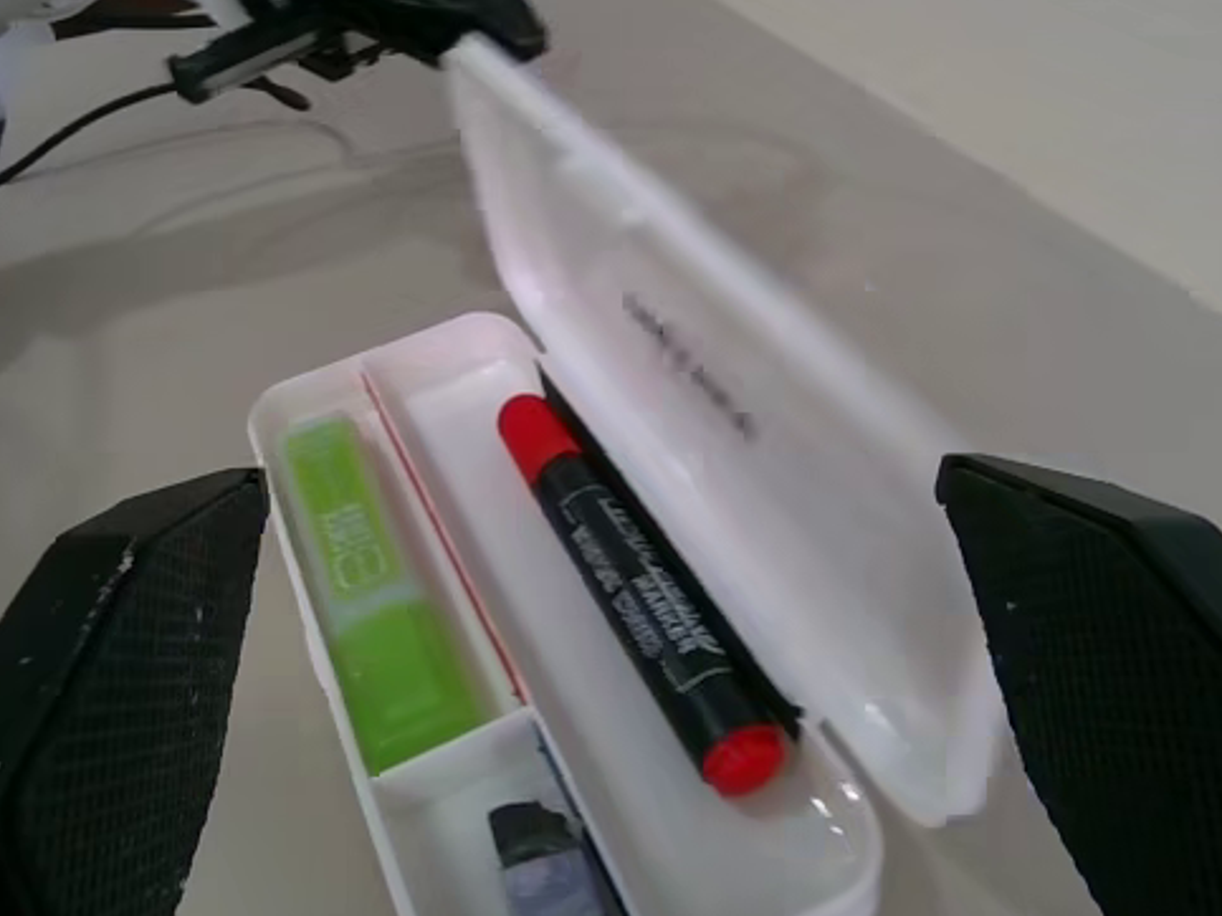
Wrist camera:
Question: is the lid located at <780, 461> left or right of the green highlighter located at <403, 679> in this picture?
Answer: right

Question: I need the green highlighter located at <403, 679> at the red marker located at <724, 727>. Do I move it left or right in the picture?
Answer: right

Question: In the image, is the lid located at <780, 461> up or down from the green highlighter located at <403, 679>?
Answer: up

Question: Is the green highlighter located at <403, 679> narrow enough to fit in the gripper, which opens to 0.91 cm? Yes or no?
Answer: No

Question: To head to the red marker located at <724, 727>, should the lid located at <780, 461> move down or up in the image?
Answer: down

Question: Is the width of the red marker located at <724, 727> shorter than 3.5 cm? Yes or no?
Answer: Yes

